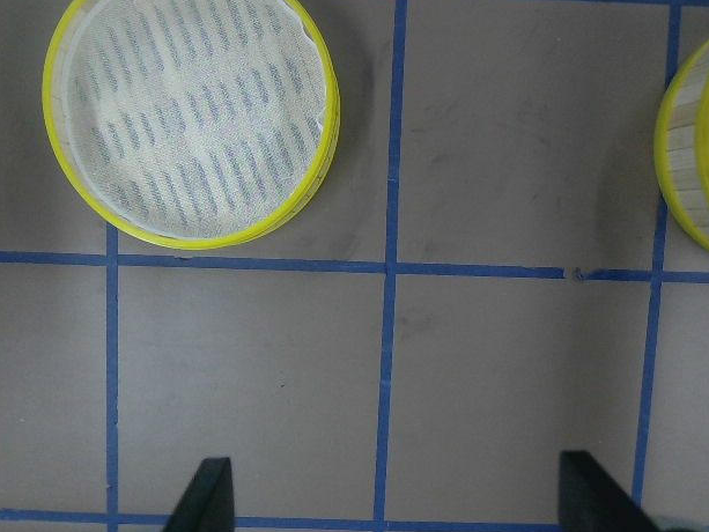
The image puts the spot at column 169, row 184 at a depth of 43.8 centimetres.
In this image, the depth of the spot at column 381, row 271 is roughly 47.3 centimetres.
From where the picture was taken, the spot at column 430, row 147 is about 46.3 centimetres away.
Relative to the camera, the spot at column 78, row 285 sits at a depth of 47.2 centimetres.
